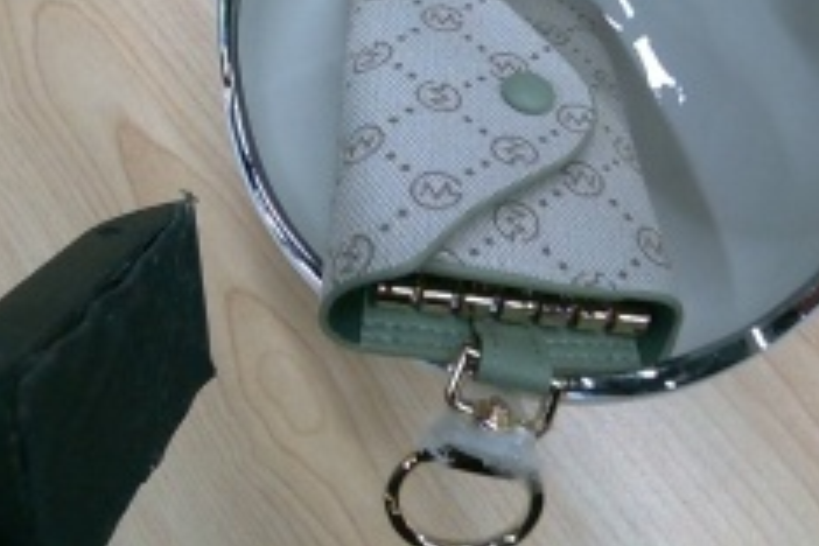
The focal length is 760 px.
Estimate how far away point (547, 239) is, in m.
0.13
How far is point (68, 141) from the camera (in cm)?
20.9
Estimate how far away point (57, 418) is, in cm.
6.3
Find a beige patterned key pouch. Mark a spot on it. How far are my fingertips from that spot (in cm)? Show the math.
Where the fingertips would meet: at (531, 229), depth ≈ 11.2 cm
Beige patterned key pouch: at (495, 246), depth ≈ 12.6 cm
Forward = object depth − fingertip depth = 12.6 − 11.2 = 1.4 cm
Right of the fingertips ≈ -0.5 cm
Down from the fingertips ≈ 0.4 cm
Distance = √(forward² + right² + down²) = √(1.4² + (-0.5)² + 0.4²) = 1.5 cm
